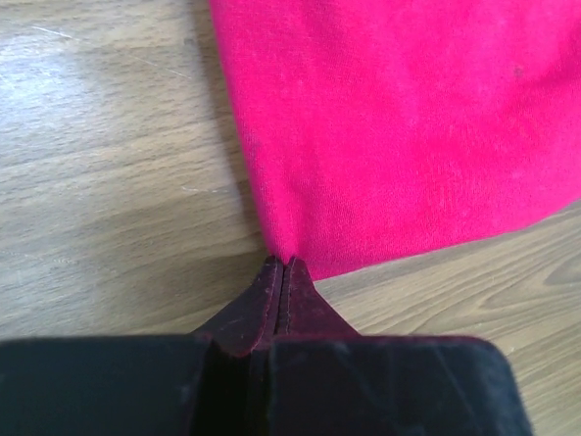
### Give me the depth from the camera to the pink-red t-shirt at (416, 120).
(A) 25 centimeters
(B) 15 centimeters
B

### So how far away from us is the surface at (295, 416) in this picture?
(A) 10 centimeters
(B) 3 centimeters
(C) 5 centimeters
B

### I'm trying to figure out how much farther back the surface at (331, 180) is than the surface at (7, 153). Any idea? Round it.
3 centimeters

